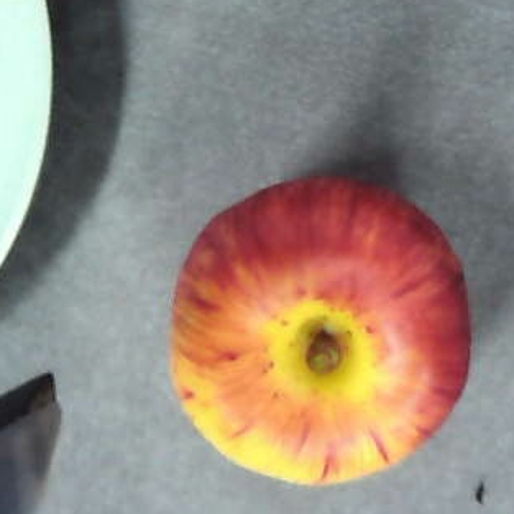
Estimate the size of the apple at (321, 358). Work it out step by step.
Physical size ≈ 6.6 cm
Edges: (321, 178), (321, 483)
Apparent size = 483 - 178 = 305 px
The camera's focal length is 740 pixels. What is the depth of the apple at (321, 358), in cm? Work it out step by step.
Depth = focal length × physical size / apparent size = 740 × 6.6 / 305 = 16.0 cm
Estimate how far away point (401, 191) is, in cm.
21.4
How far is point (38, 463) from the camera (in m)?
0.119
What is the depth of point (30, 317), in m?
0.228
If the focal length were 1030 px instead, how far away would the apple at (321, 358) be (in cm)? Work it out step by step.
Depth = focal length × physical size / apparent size = 1030 × 6.6 / 305 = 22.3 cm
